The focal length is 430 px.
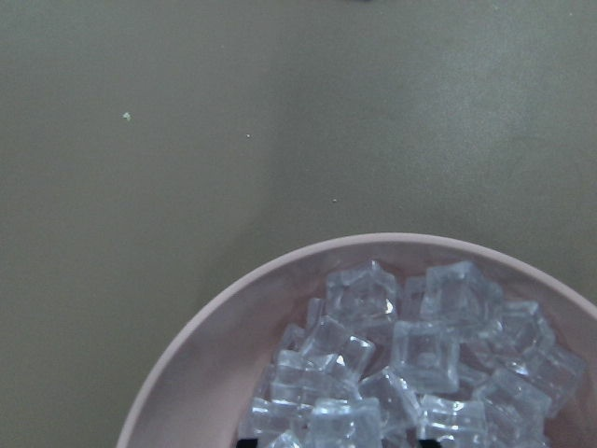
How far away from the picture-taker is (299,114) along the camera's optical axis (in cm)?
27.8

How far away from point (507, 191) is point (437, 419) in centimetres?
14.7

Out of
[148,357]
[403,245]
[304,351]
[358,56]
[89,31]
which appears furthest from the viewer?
[89,31]

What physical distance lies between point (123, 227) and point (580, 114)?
290 mm

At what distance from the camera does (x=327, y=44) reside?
0.286m

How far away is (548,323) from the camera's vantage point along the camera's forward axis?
16.3 cm

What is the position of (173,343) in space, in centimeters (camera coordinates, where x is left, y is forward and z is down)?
(4.5, 15.5, 4.4)

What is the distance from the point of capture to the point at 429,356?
0.169m

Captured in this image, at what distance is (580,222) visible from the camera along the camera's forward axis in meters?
0.248

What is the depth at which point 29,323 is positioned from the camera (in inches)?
10.42

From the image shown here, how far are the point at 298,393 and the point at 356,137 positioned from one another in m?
0.158

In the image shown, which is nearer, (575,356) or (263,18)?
(575,356)

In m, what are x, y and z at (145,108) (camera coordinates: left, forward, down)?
(0.103, 0.288, -0.076)

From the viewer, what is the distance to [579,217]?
0.249 meters

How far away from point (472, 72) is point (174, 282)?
0.746 ft

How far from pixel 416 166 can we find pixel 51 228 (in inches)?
9.21

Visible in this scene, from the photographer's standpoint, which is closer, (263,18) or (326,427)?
(326,427)

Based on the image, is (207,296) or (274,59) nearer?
(207,296)

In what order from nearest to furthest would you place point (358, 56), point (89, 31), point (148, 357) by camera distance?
point (148, 357) → point (358, 56) → point (89, 31)

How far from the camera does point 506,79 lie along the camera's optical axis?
10.63 inches

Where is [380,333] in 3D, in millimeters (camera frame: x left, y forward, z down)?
(-33, 179, 46)

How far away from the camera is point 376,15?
288 mm

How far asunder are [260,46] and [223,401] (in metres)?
0.221
